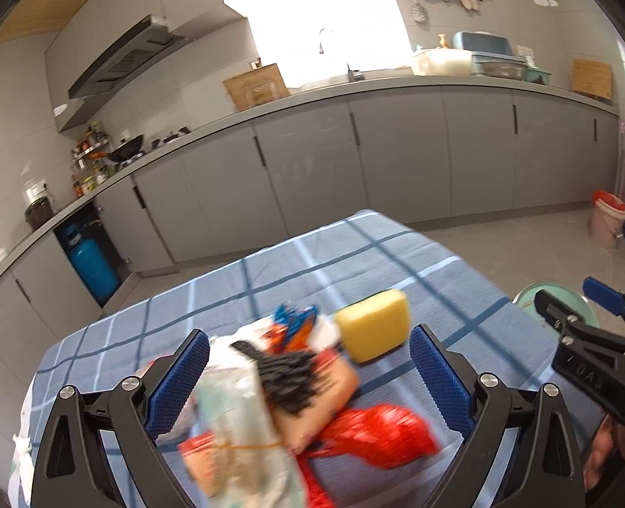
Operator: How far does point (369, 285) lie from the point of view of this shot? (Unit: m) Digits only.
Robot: 0.332
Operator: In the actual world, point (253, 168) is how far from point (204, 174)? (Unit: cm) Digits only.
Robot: 26.5
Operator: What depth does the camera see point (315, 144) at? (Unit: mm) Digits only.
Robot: 1054
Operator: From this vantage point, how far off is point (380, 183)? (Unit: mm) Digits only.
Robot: 1126
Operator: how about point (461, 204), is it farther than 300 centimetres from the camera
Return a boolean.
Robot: False
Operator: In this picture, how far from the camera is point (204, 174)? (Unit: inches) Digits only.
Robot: 46.0
